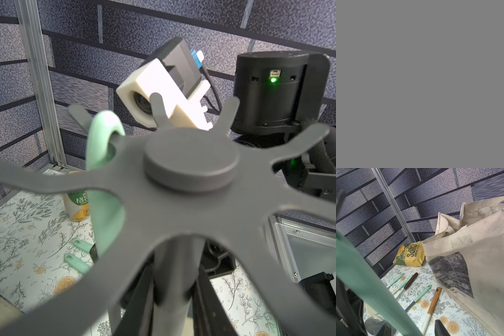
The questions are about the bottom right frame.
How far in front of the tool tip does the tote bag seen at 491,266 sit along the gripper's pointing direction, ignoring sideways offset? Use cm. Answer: 14.5
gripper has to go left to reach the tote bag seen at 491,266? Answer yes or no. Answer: no
